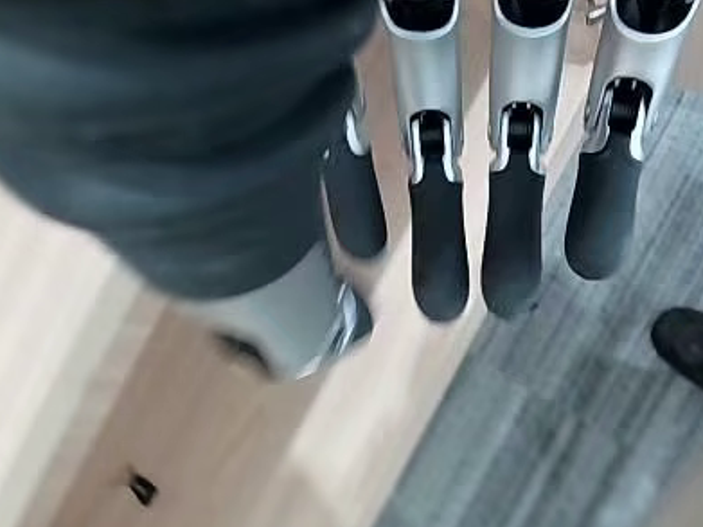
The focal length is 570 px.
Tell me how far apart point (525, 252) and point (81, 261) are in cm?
21.6

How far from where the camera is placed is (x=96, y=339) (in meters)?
0.269

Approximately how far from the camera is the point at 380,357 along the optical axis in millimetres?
612

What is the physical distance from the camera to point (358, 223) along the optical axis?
0.159m

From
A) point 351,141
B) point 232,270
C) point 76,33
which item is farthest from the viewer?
point 351,141

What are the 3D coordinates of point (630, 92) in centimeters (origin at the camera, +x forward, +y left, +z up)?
(11.0, -5.7, 3.5)

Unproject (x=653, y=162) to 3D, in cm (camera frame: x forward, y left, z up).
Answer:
(59.1, -33.2, 11.1)

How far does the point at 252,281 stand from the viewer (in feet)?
0.308

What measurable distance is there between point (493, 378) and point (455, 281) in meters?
0.519

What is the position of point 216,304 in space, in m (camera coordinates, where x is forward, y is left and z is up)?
(0.098, 0.022, -0.007)

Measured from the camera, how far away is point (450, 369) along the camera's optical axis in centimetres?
63.1

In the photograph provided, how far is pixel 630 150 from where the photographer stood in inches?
4.75

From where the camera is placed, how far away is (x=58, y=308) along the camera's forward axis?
0.918ft

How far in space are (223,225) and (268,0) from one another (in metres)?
0.030

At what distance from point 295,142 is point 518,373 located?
0.603 metres

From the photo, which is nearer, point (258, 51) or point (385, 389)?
point (258, 51)

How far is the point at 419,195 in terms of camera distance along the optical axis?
135 mm

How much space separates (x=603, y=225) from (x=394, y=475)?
22.29 inches

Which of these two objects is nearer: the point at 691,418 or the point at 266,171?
the point at 266,171

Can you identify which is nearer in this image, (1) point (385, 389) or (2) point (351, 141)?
(2) point (351, 141)

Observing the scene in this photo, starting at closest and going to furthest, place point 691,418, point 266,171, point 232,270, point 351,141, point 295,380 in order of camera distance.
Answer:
point 266,171
point 232,270
point 351,141
point 691,418
point 295,380

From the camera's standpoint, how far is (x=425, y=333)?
0.599 metres

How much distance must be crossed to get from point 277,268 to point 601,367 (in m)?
0.574
